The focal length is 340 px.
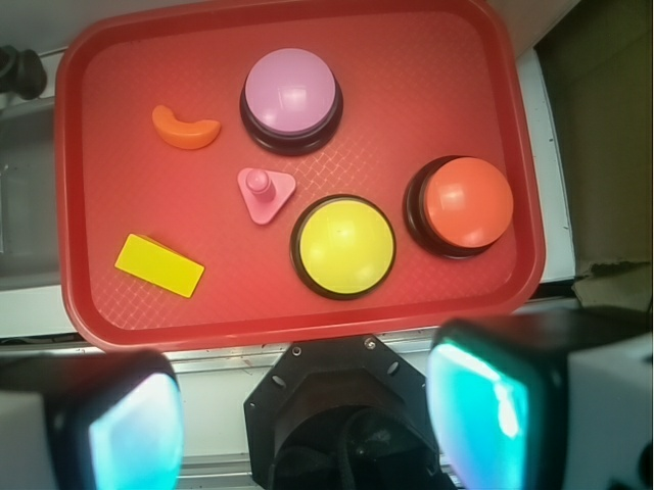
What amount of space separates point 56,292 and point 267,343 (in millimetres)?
196

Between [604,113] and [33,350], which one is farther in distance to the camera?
[33,350]

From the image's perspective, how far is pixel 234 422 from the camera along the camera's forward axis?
0.914 feet

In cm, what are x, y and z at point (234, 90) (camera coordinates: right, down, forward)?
(-6.6, -13.9, 28.8)

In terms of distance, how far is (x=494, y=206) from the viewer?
0.244 metres

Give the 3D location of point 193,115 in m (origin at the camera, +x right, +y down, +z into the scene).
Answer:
(-0.101, -0.116, 0.287)

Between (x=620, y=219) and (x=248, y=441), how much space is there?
344mm

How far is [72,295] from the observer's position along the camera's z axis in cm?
26.6

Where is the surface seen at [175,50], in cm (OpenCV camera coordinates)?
(-12.1, -17.8, 29.0)

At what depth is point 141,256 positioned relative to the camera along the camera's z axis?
26.3 centimetres

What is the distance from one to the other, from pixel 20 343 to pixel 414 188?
1.229ft

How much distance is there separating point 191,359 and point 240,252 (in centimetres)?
10.0

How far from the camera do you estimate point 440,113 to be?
0.288 m

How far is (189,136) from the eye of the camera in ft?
0.892

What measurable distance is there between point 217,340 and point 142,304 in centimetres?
7.2

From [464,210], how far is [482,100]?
12.0cm

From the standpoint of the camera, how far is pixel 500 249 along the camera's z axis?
28.2cm

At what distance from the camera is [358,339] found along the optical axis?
10.49 inches

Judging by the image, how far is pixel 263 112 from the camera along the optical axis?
252mm
